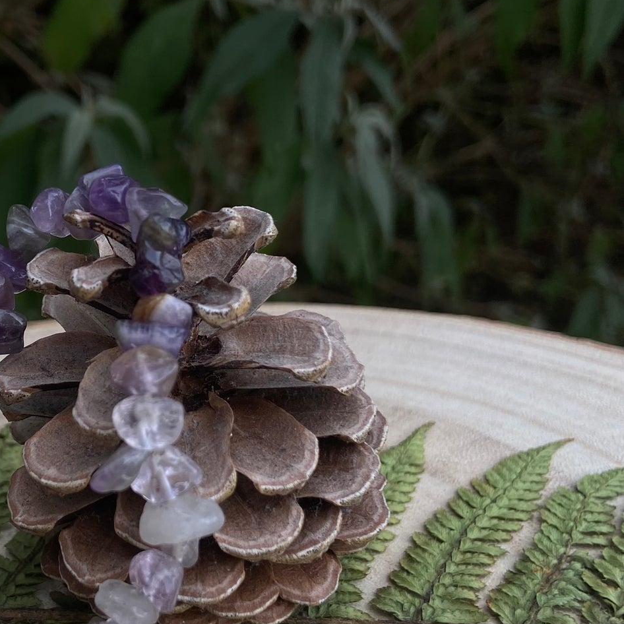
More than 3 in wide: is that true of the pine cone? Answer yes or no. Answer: no
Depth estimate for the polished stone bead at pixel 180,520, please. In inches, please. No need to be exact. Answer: 6 in
